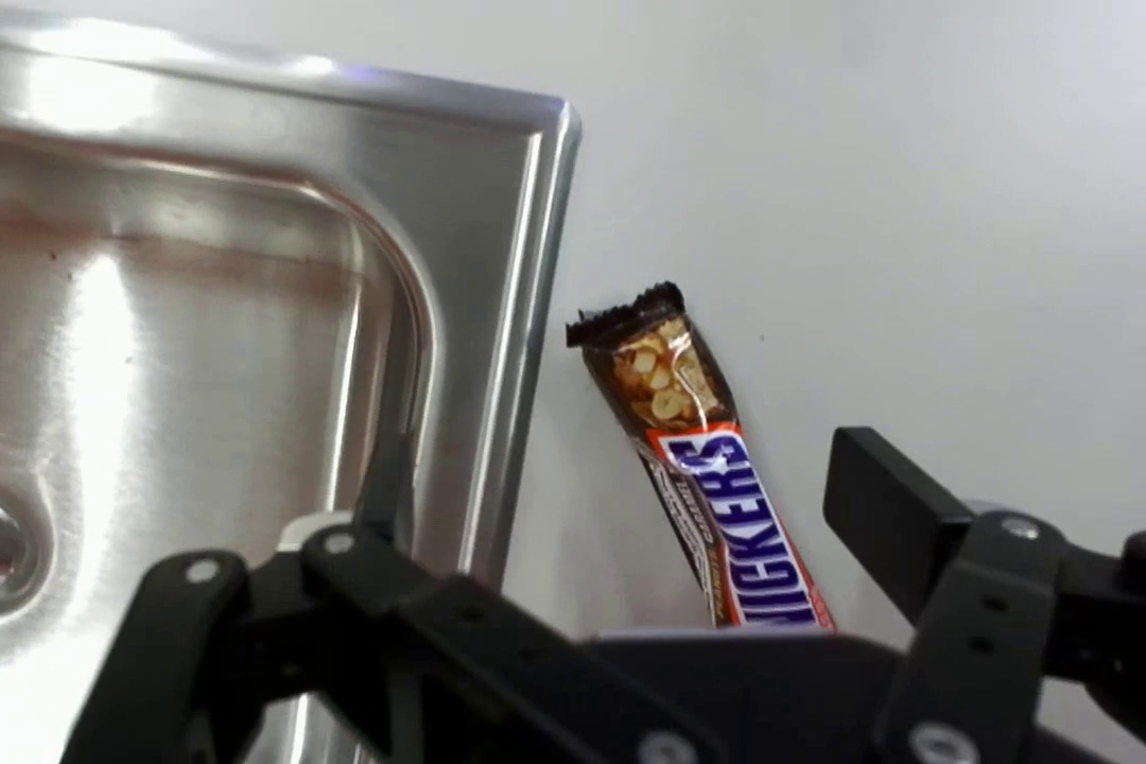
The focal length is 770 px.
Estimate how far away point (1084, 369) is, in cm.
22.4
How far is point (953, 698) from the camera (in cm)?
7.5
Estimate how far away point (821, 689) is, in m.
0.084
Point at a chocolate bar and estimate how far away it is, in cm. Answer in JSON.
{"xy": [643, 348], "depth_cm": 20.7}
